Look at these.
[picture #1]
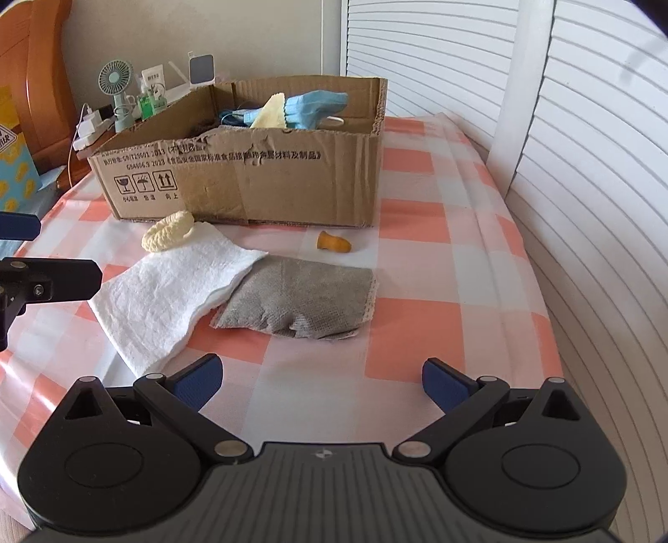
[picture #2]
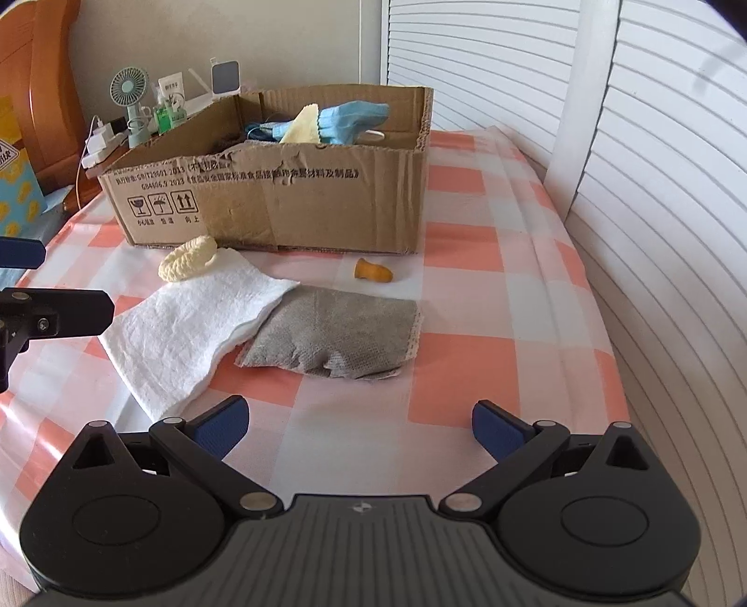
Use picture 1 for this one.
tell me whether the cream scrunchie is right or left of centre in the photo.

Left.

